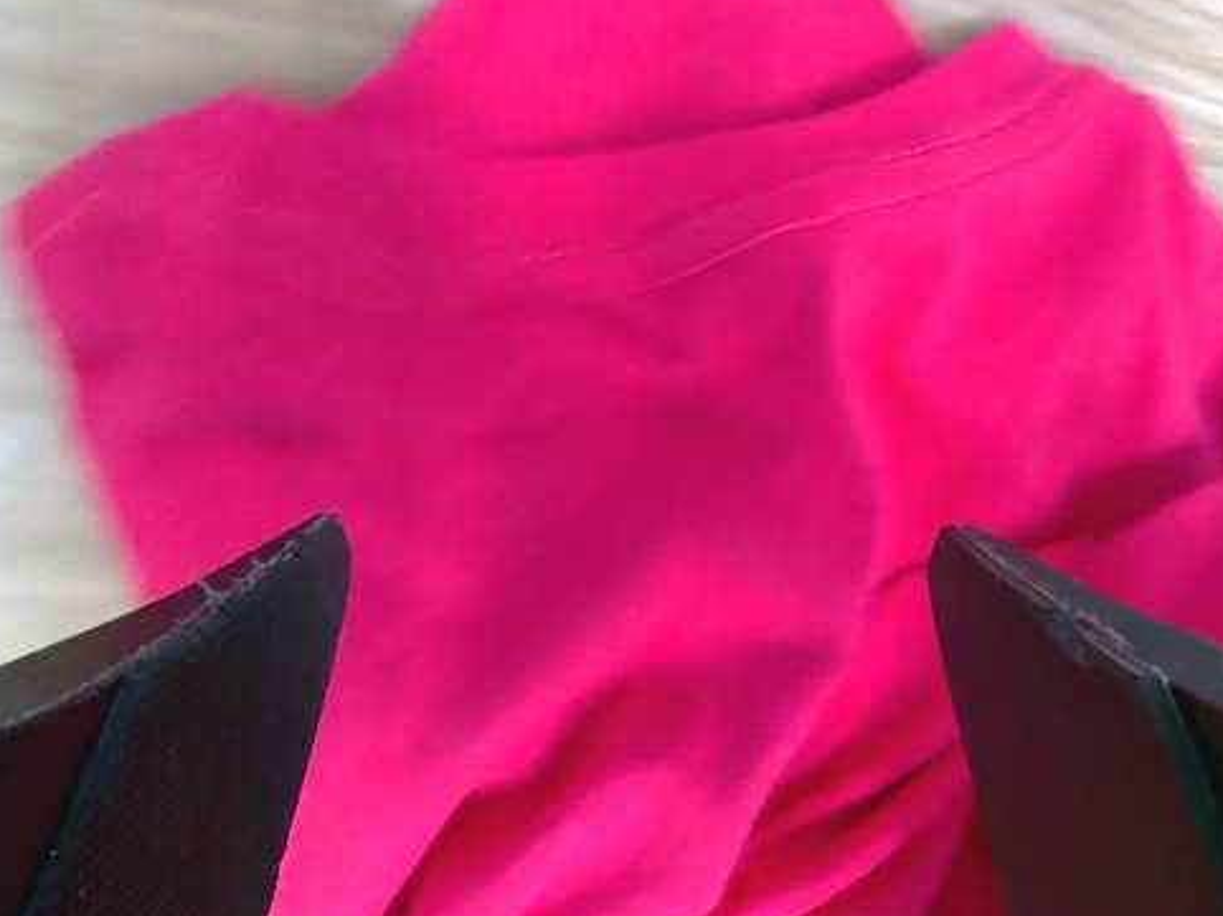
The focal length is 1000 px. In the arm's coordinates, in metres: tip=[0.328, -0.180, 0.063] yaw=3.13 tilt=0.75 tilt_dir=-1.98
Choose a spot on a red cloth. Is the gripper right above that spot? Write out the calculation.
Red cloth: pixel (676, 293)
Going straight down, the gripper lands at: (593, 496)
Error right in the picture ~ 0.017 m
Error up in the picture ~ 0.035 m
Picture right, in the arm's axes = (cos(yaw), sin(yaw)) = (cos(3.13), sin(3.13)) = (-1.000, 0.012)
Picture up, in the arm's axes = (-sin(yaw), cos(yaw)) = (-0.012, -1.000)
Move = error right * picture right + error up * picture up = 0.017 * (-1.000, 0.012) + 0.035 * (-0.012, -1.000) = (-0.017, -0.035) m
New position = tip + move = (0.328, -0.180) + (-0.017, -0.035) = (0.311, -0.215) m
Distance to move = sqrt((-0.017)**2 + (-0.035)**2) = 0.039 m
Lined up (within 0.02 m)? 0.039 >= 0.02, so no
